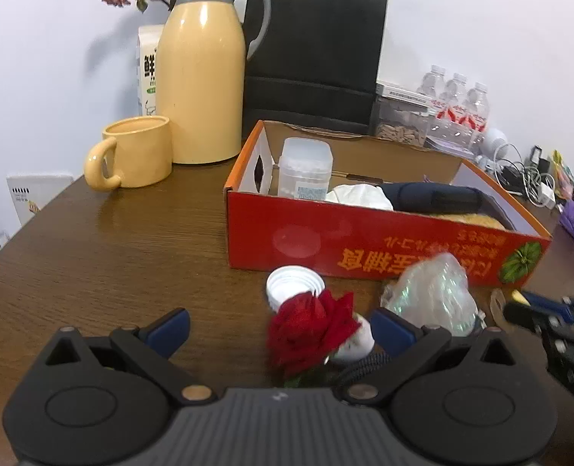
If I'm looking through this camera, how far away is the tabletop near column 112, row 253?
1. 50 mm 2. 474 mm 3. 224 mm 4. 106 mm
3. 224 mm
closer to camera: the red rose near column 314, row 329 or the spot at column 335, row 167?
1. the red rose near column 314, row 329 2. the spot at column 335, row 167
1. the red rose near column 314, row 329
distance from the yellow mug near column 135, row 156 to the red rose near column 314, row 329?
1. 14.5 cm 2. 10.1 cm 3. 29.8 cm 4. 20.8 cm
3. 29.8 cm
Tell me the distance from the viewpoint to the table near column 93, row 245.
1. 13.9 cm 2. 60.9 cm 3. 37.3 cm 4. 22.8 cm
4. 22.8 cm
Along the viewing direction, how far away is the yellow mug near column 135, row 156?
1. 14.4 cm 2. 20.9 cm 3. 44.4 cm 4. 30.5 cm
4. 30.5 cm
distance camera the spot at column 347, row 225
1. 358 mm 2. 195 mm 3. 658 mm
2. 195 mm
